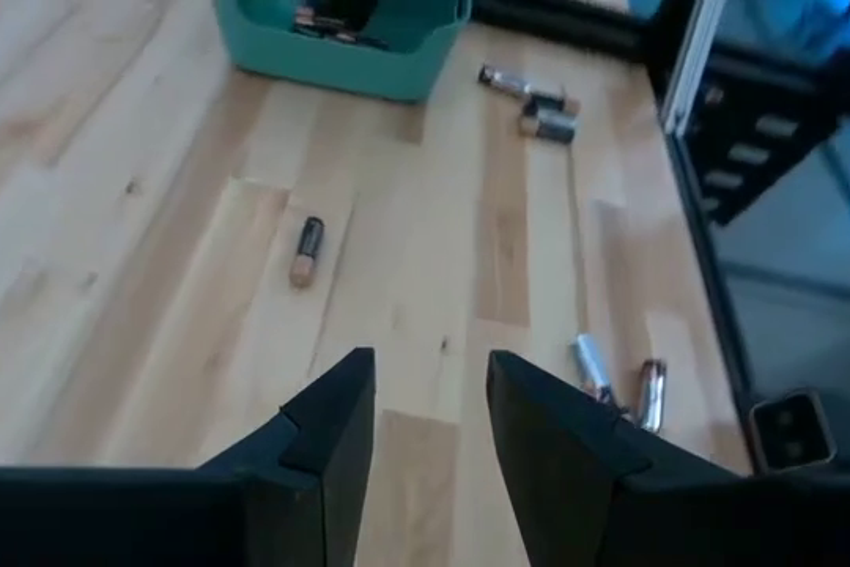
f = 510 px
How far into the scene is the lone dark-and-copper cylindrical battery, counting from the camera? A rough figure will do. 328 mm
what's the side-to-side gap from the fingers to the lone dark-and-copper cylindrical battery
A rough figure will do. Left 64 mm
